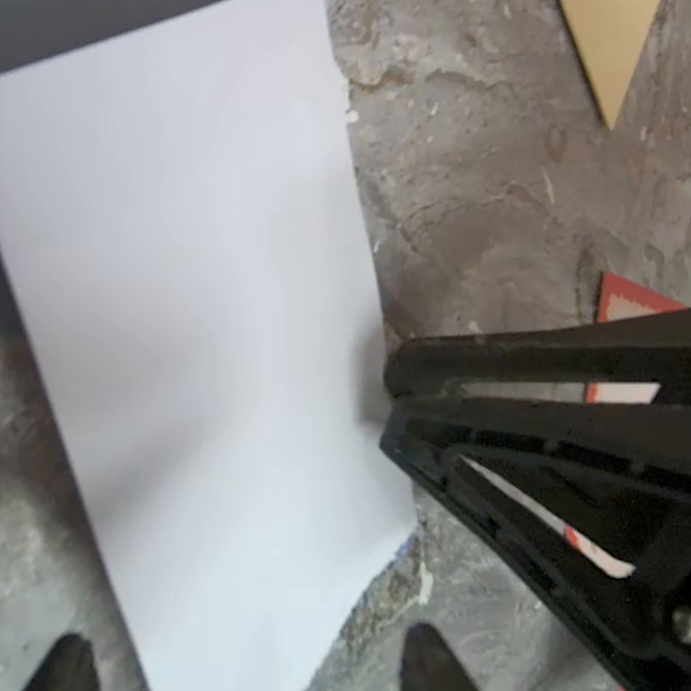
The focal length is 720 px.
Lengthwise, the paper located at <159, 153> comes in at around 13.0 centimeters.
